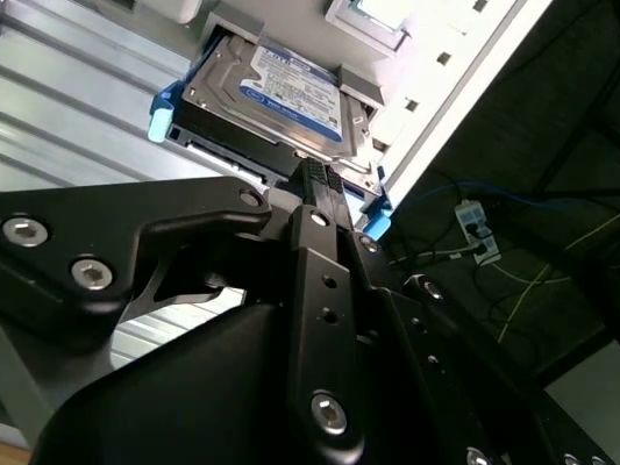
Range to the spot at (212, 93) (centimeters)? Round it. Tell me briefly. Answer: The depth is 21 centimetres.
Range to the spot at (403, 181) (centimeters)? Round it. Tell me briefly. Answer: The depth is 39 centimetres.
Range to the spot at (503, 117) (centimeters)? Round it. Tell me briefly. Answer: The depth is 120 centimetres.
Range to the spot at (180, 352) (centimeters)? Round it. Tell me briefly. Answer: The depth is 7 centimetres.
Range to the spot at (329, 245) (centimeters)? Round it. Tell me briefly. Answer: The depth is 12 centimetres.
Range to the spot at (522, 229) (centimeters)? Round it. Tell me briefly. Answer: The depth is 136 centimetres.
